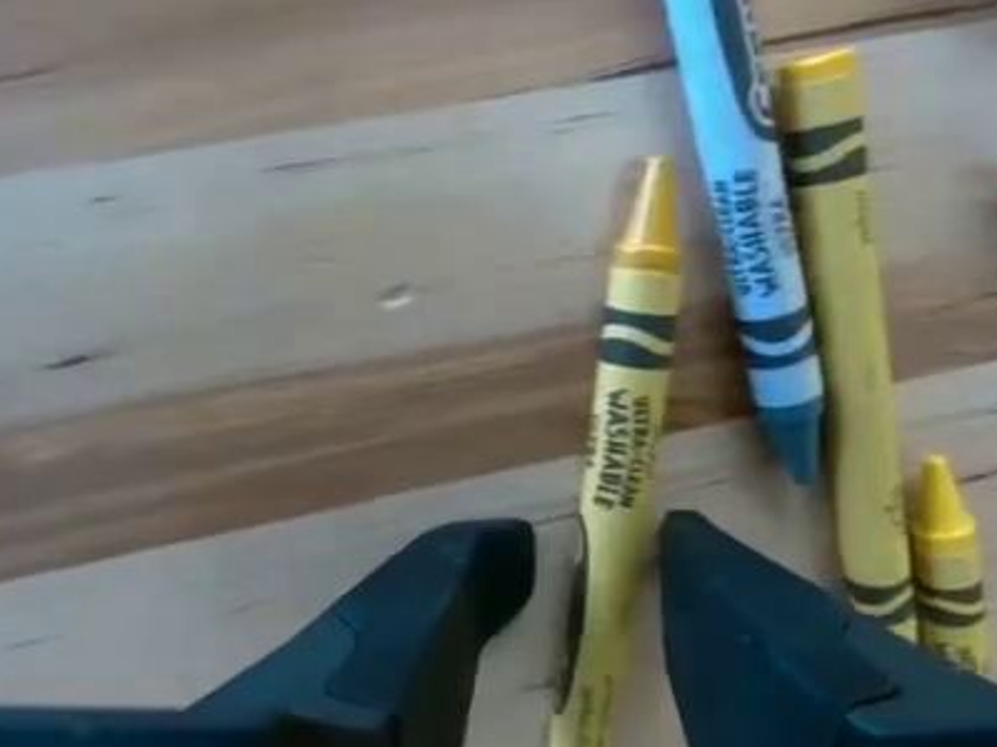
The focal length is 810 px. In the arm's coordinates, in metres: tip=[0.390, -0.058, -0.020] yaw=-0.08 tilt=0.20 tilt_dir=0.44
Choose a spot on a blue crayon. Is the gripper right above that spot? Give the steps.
Blue crayon: at (745, 193)
Where the gripper would land: (574, 552)
Gap right in the image ≈ 0.014 m
Gap up in the image ≈ 0.046 m
Image right, in the arm's axes = (cos(yaw), sin(yaw)) = (cos(-0.08), sin(-0.08)) = (0.997, -0.080)
Image up, in the arm's axes = (-sin(yaw), cos(yaw)) = (0.080, 0.997)
Move = gap right * image right + gap up * image up = 0.014 * (0.997, -0.080) + 0.046 * (0.080, 0.997) = (0.018, 0.045) m
Goal = tip + move = (0.390, -0.058) + (0.018, 0.045) = (0.408, -0.013) m
Distance to move = sqrt(0.018^2 + 0.045^2) = 0.048 m
Lined up (within 0.02 m)? 0.048 >= 0.02, so no
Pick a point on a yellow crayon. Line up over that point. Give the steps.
Yellow crayon: at (615, 455)
Where the gripper would land: (574, 552)
Gap right in the image ≈ 0.003 m
Gap up in the image ≈ 0.017 m
Image right, in the arm's axes = (cos(yaw), sin(yaw)) = (cos(-0.08), sin(-0.08)) = (0.997, -0.080)
Image up, in the arm's axes = (-sin(yaw), cos(yaw)) = (0.080, 0.997)
Move = gap right * image right + gap up * image up = 0.003 * (0.997, -0.080) + 0.017 * (0.080, 0.997) = (0.004, 0.017) m
Goal = tip + move = (0.390, -0.058) + (0.004, 0.017) = (0.394, -0.041) m
Distance to move = sqrt(0.004^2 + 0.017^2) = 0.017 m
Already lined up (within 0.02 m)? 0.017 < 0.02, so yes
